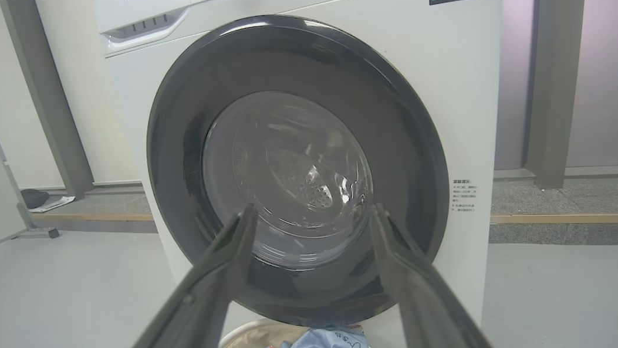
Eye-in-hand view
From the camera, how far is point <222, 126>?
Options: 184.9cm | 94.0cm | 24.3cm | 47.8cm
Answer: 47.8cm
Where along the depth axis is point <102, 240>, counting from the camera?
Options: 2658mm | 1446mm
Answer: 1446mm
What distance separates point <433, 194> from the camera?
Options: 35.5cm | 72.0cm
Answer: 35.5cm
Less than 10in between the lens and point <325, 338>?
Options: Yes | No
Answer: No
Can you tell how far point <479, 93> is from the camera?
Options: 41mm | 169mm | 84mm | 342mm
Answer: 342mm
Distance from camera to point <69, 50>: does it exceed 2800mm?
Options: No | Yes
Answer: No
